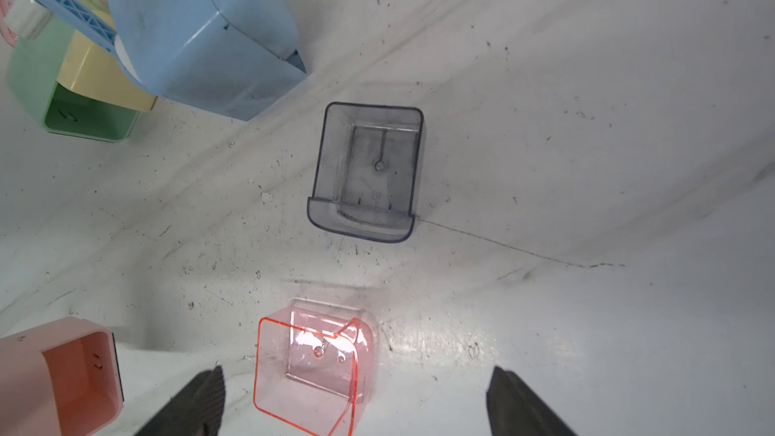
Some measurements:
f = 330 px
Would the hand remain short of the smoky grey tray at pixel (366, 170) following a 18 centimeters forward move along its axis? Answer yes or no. no
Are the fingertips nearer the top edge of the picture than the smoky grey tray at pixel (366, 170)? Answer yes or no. no
